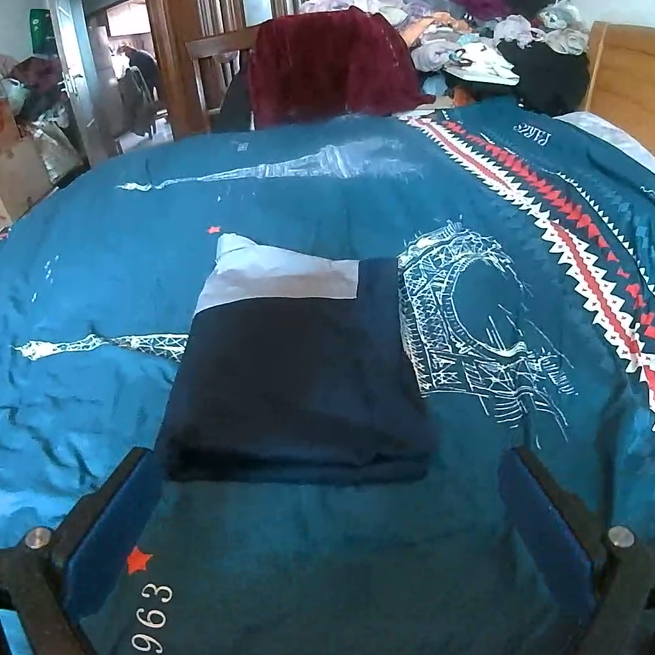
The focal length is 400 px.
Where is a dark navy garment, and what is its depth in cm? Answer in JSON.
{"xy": [295, 380], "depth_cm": 37.7}
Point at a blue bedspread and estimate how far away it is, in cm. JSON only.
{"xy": [307, 579], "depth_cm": 27.6}
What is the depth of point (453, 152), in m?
0.833
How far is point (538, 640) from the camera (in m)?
0.213
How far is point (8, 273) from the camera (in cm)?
60.8
